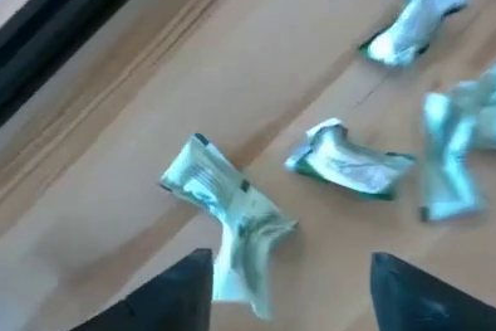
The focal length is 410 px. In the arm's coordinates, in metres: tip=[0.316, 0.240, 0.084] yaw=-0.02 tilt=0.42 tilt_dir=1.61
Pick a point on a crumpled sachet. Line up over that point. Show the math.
Crumpled sachet: pixel (239, 281)
Where the gripper would land: (288, 255)
Offset right in the image ~ -0.021 m
Offset up in the image ~ -0.008 m
Image right, in the arm's axes = (cos(yaw), sin(yaw)) = (cos(-0.02), sin(-0.02)) = (1.000, -0.020)
Image up, in the arm's axes = (-sin(yaw), cos(yaw)) = (0.020, 1.000)
Move = offset right * image right + offset up * image up = -0.021 * (1.000, -0.020) + (-0.008) * (0.020, 1.000) = (-0.021, -0.008) m
Goal = tip + move = (0.316, 0.240) + (-0.021, -0.008) = (0.295, 0.232) m
Length of the move = sqrt((-0.021)**2 + (-0.008)**2) = 0.022 m
Lined up before the move (within 0.02 m)? 0.022 >= 0.02, so no
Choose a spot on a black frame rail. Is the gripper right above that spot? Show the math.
Black frame rail: pixel (6, 86)
Where the gripper would land: (288, 255)
Offset right in the image ~ -0.127 m
Offset up in the image ~ 0.076 m
Image right, in the arm's axes = (cos(yaw), sin(yaw)) = (cos(-0.02), sin(-0.02)) = (1.000, -0.020)
Image up, in the arm's axes = (-sin(yaw), cos(yaw)) = (0.020, 1.000)
Move = offset right * image right + offset up * image up = -0.127 * (1.000, -0.020) + 0.076 * (0.020, 1.000) = (-0.125, 0.079) m
Goal = tip + move = (0.316, 0.240) + (-0.125, 0.079) = (0.191, 0.319) m
Length of the move = sqrt((-0.125)**2 + 0.079**2) = 0.148 m
Lined up (within 0.02 m)? 0.148 >= 0.02, so no
